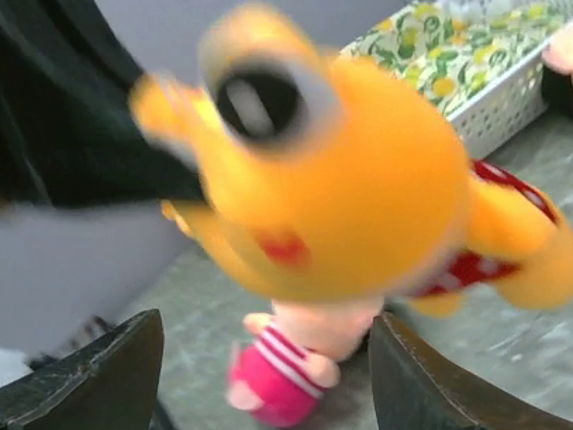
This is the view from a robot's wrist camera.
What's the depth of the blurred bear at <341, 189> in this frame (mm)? 170 mm.
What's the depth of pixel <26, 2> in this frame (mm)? 204 mm.
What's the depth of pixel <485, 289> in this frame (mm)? 482 mm.
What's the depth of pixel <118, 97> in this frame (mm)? 216 mm.
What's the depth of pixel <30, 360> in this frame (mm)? 502 mm.
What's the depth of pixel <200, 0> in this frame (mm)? 784 mm.
